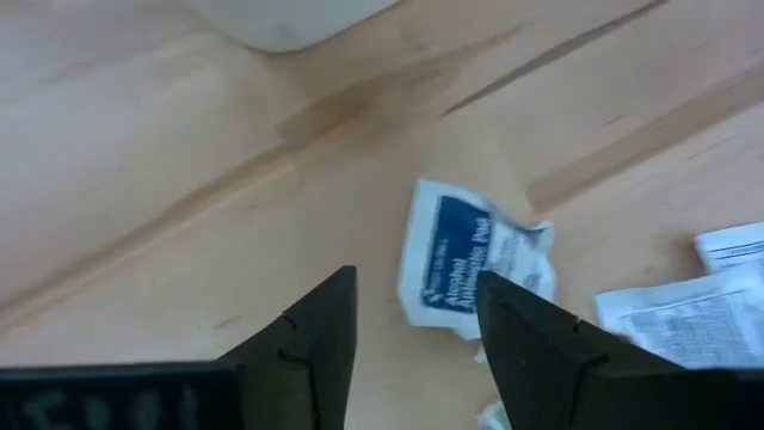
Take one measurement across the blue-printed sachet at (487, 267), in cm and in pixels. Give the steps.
Physical size ≈ 5.2 cm
Edges: (401, 249), (555, 282)
Size in the image = √((555 - 401)² + (282 - 249)²) = 157 px
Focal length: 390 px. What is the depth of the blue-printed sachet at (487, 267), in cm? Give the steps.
Distance = focal length · physical size / size in the image = 390 · 5.2 / 157 = 12.9 cm
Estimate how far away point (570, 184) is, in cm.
12.9
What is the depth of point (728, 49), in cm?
12.7
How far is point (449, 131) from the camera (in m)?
0.13
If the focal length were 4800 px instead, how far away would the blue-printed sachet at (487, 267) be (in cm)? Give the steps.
Distance = focal length · physical size / size in the image = 4800 · 5.2 / 157 = 159.0 cm
